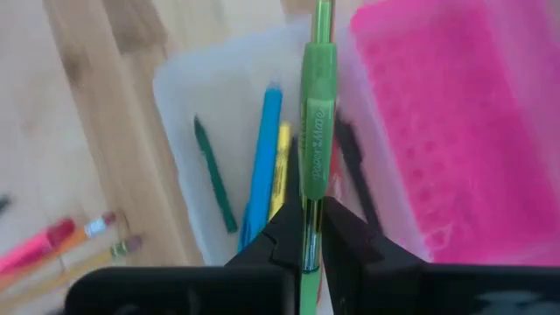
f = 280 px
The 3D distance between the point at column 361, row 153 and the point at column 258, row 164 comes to 75 mm.
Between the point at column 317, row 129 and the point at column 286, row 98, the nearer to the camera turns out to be the point at column 317, row 129.
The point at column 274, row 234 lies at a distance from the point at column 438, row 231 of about 186 mm.
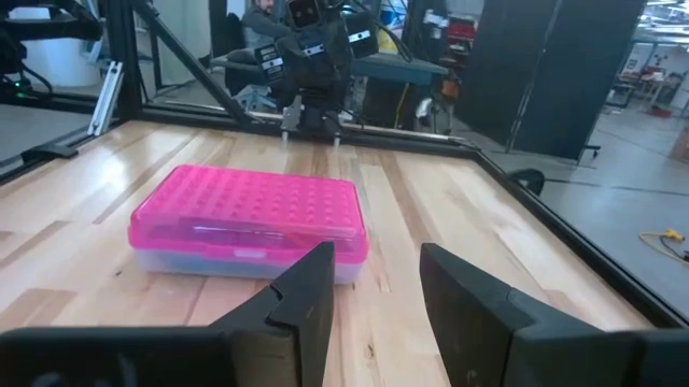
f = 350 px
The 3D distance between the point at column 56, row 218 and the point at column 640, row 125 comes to 6653 mm.
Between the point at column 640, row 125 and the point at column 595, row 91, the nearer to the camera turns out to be the point at column 595, row 91.
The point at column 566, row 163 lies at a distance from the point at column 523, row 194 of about 4071 mm.
